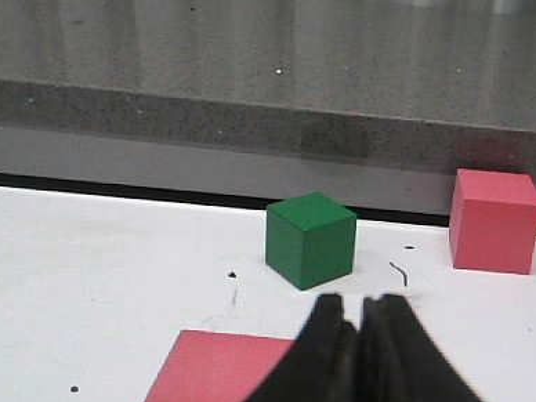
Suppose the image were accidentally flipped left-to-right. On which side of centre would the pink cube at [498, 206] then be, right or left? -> Left.
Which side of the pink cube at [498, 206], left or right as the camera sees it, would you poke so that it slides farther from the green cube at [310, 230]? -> Left.
